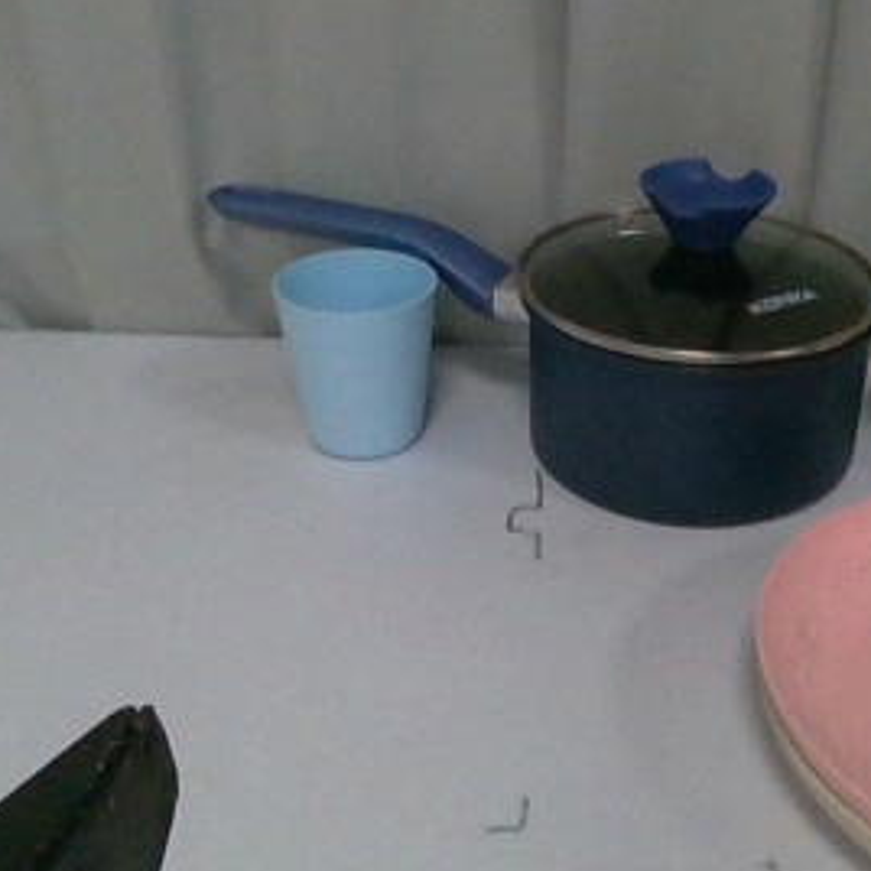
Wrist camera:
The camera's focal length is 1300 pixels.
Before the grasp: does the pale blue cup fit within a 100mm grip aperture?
Yes.
